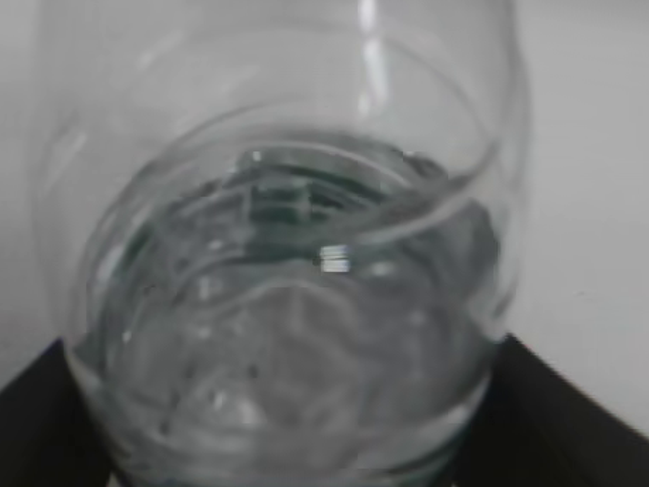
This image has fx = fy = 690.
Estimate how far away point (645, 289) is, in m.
0.206
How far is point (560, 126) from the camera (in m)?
0.266
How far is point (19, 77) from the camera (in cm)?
29.2
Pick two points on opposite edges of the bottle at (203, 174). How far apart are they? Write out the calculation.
Real span ~ 17.2 cm
Opposite edges: (31, 174), (523, 174)
Span in pixels = 523 - 31 = 492 px
